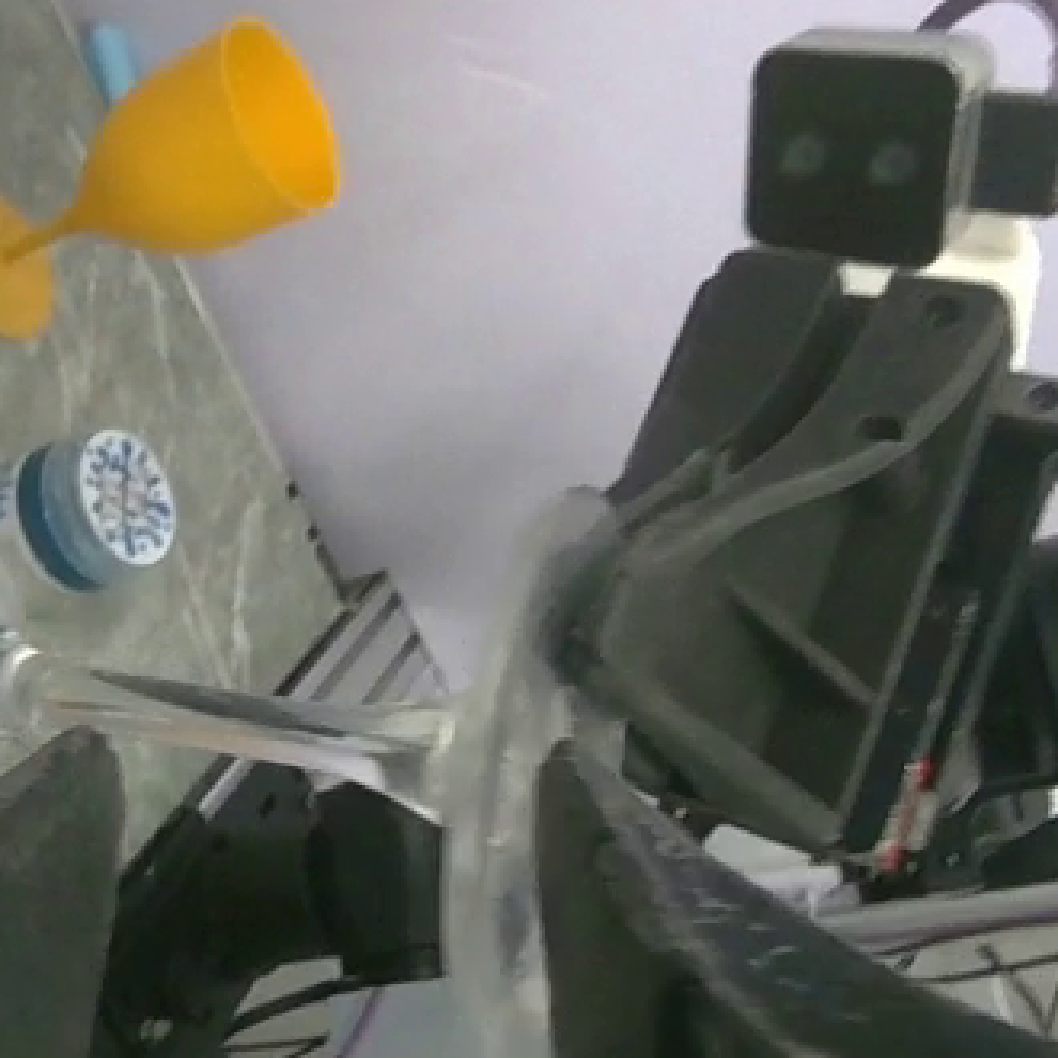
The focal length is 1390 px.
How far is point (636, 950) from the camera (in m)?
0.09
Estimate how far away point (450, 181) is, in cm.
76.2
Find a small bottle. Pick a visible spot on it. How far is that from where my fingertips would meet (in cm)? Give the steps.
Where the fingertips would meet: at (324, 739), depth ≈ 14.9 cm
Small bottle: at (78, 504), depth ≈ 54.2 cm
Ahead = object depth - fingertip depth = 54.2 - 14.9 = 39.3 cm
Right of the fingertips ≈ -11.2 cm
Down from the fingertips ≈ -4.5 cm
Distance = sqrt(ahead^2 + right^2 + down^2) = sqrt(39.3^2 + (-11.2)^2 + (-4.5)^2) = 41.1 cm
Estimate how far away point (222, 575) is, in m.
0.73
